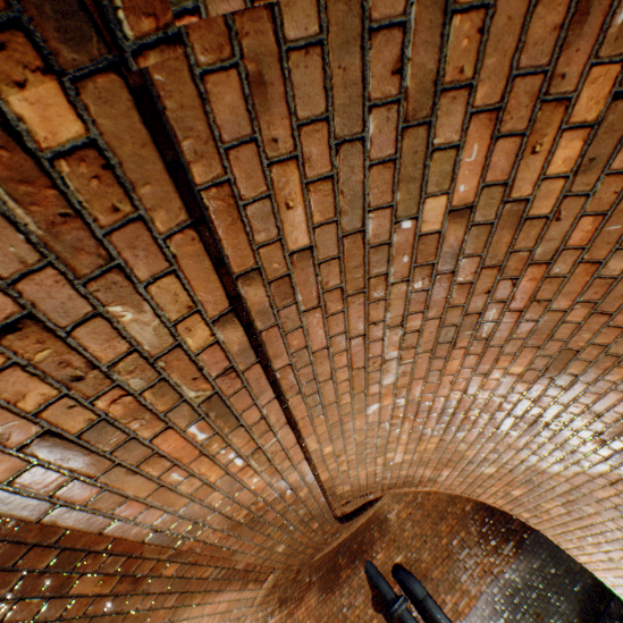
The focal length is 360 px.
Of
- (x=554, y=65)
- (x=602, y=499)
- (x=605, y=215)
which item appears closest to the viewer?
(x=554, y=65)

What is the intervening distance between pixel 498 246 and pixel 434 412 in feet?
5.39

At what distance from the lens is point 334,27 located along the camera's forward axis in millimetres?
764

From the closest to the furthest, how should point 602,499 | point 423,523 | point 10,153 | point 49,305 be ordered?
point 10,153 < point 49,305 < point 602,499 < point 423,523

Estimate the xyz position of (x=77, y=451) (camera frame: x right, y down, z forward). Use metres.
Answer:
(-0.65, 0.39, 1.01)

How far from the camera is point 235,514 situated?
211cm

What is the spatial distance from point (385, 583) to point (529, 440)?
5914mm

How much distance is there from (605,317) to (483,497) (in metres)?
3.69

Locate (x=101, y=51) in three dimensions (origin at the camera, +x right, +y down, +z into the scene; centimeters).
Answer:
(-32, -40, 57)

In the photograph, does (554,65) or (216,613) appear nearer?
(554,65)

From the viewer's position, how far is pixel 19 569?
125 centimetres

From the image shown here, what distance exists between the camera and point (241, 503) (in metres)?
2.06

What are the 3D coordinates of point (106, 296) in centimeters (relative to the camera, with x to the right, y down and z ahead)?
(-45, -3, 80)

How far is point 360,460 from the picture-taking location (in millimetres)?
3339

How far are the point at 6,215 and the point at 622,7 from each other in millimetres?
1310

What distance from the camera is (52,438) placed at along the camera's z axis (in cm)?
93

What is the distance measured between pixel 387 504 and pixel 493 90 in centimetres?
801

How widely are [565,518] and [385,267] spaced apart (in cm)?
394

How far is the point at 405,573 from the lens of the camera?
7.20 meters

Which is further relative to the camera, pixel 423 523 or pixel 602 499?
pixel 423 523

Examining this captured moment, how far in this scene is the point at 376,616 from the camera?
274 inches

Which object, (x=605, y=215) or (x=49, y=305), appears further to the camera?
(x=605, y=215)

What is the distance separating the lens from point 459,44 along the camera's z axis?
0.84 meters
